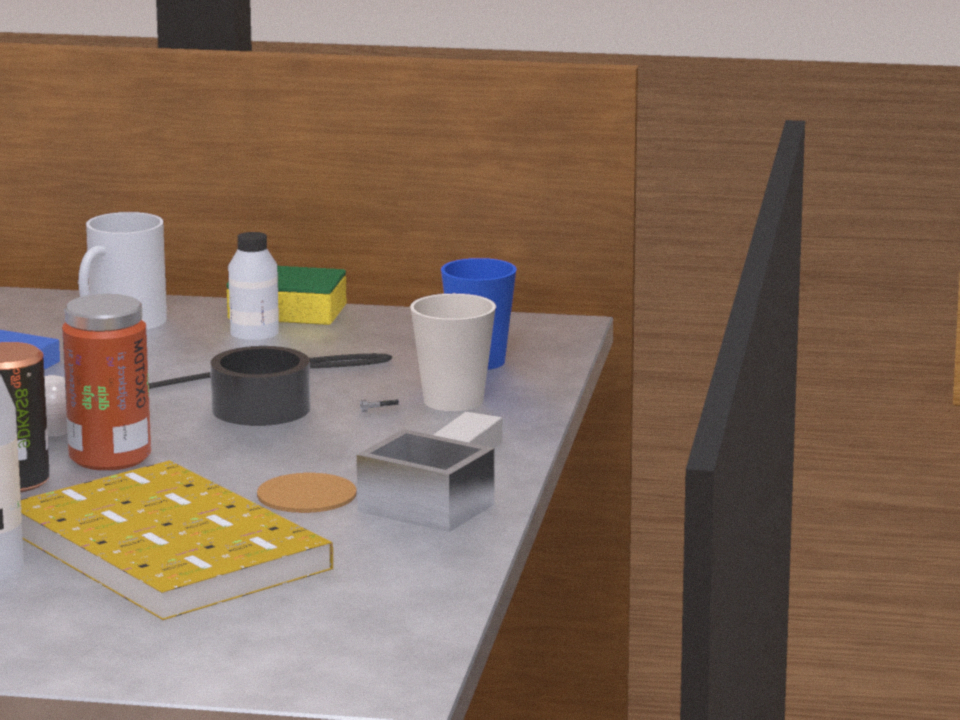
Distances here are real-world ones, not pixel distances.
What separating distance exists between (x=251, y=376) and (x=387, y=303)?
476 millimetres

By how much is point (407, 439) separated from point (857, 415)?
2.25 metres

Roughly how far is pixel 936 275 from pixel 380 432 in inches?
113.06

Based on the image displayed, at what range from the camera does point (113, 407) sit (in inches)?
105.10

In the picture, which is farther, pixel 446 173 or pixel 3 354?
pixel 446 173

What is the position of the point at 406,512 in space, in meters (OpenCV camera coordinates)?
(-0.063, 0.131, 2.571)

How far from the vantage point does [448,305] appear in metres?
2.88

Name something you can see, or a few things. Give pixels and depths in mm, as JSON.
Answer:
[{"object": "bolt", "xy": [375, 404], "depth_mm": 2841}]

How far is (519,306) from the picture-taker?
3.22 meters

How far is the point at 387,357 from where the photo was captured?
9.768ft

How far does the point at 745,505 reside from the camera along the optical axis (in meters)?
2.43

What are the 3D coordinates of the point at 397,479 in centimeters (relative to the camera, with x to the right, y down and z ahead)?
(-7.1, 10.3, 256.6)

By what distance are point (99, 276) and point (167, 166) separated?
0.728ft

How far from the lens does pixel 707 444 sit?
7.017ft

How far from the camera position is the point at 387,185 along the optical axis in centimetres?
320.5

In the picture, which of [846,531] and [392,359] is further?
[846,531]

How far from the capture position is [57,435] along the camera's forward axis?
276.8cm

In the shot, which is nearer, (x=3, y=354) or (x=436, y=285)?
(x=3, y=354)
